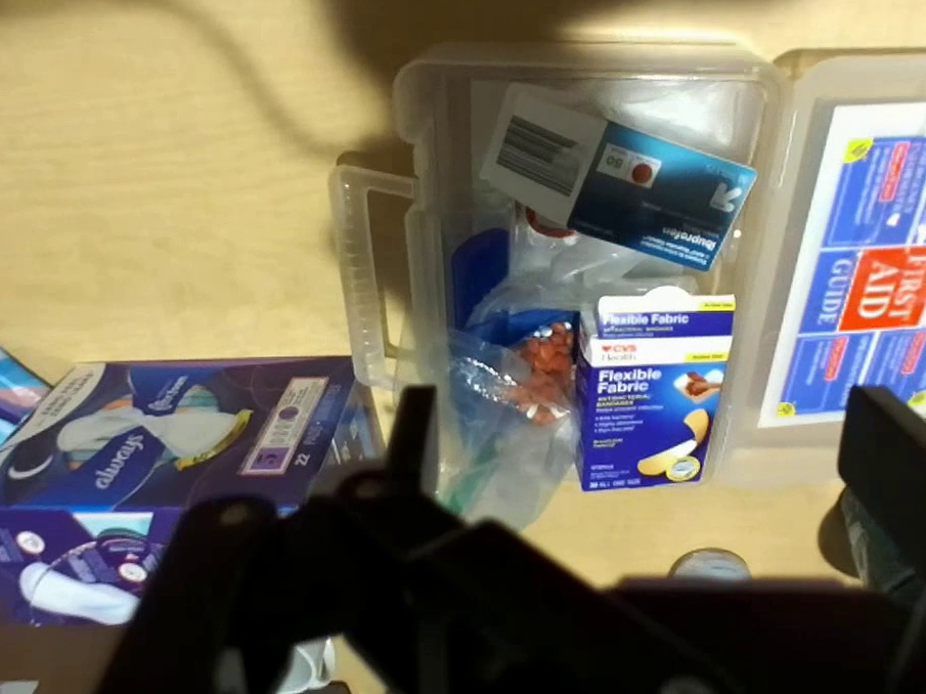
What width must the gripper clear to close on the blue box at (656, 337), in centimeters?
Roughly 7.9cm
